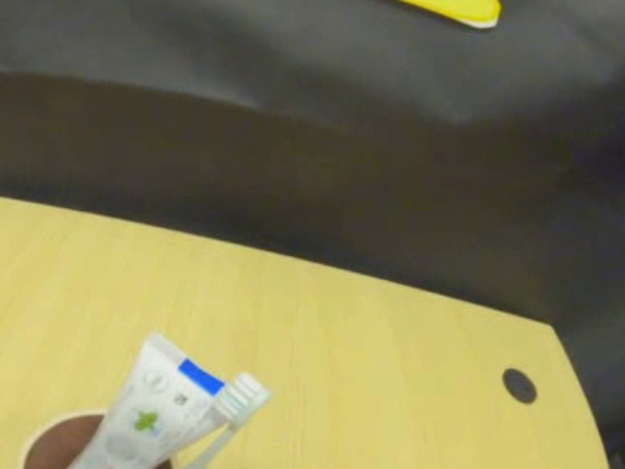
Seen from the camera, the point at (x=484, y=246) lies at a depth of 56.8 cm.
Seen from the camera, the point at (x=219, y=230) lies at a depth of 57.4 cm.
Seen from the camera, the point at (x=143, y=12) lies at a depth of 42.4 cm.
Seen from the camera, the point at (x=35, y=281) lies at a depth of 38.9 cm.
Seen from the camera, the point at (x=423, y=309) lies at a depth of 57.5 cm.
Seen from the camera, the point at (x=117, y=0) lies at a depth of 41.4 cm.
